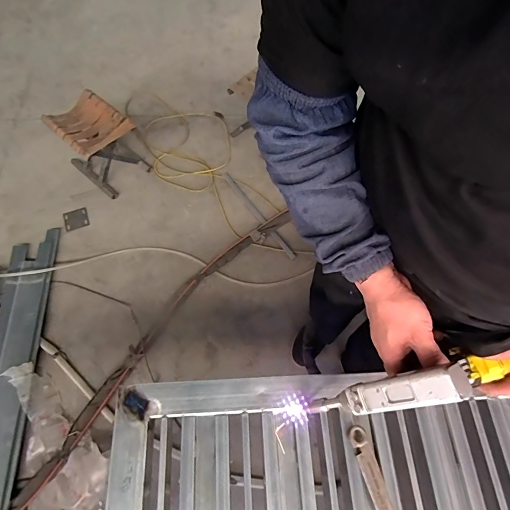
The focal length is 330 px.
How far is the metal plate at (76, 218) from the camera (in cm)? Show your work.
Endpoints: (64, 223), (88, 215)
Actual span ≈ 11.3 cm
Apparent span = √((88 − 64)² + (223 − 215)²) = 25 px
Distance = focal length × actual span ÷ apparent span = 330 × 11.3 ÷ 25 = 149.2 cm
